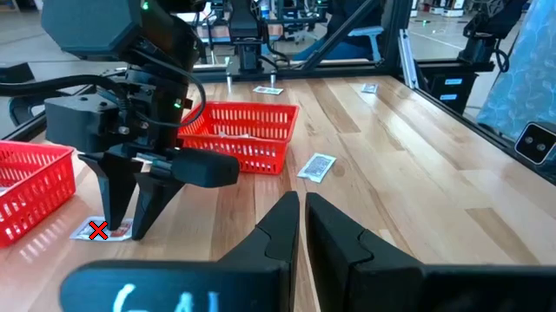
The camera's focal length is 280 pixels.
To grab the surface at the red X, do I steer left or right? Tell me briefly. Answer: Left, judging by the image.
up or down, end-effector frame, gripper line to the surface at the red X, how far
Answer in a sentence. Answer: Go 0.113 m down.
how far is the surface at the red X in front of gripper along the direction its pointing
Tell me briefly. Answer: 0.149 m forward.
